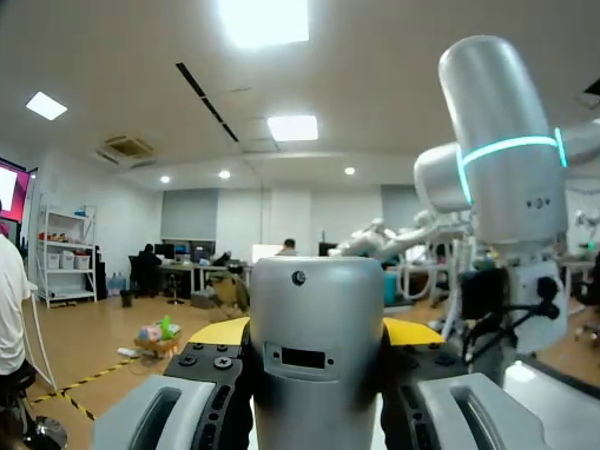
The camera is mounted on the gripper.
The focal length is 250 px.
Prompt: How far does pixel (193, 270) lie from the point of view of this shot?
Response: About 464.9 centimeters.

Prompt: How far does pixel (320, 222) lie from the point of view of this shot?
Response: About 480.5 centimeters.

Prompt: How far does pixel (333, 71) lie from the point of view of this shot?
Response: About 197.3 centimeters.

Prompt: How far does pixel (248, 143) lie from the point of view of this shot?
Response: About 349.0 centimeters.

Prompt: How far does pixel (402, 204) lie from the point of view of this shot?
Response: About 475.1 centimeters.

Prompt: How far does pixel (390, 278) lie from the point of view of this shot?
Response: About 131.6 centimeters.

